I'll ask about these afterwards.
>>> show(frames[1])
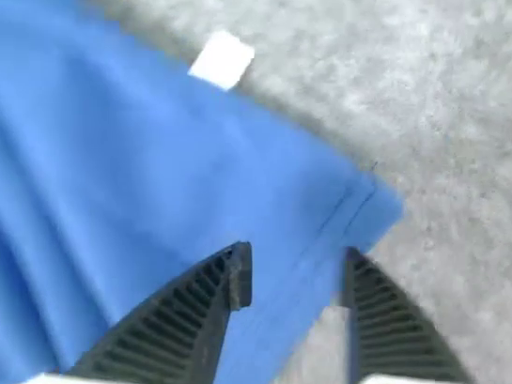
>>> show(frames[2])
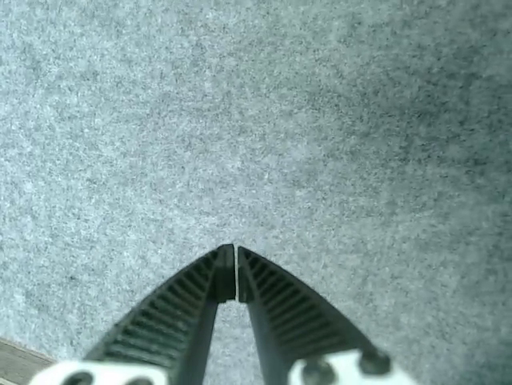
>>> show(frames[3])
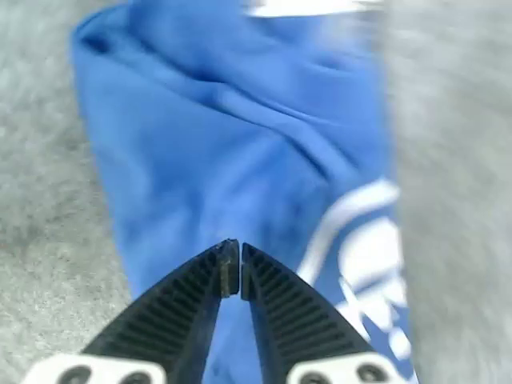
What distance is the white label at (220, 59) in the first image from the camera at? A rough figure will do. 0.14m
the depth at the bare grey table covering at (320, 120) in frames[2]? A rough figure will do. 0.24m
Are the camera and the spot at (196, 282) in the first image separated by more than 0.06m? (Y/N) Y
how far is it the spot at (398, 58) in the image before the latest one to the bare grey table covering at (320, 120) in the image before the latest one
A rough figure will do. 0.06m
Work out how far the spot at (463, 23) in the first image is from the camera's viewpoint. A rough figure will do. 0.14m
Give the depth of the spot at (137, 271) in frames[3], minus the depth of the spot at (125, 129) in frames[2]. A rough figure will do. -0.10m
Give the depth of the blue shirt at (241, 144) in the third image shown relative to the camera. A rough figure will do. 0.14m
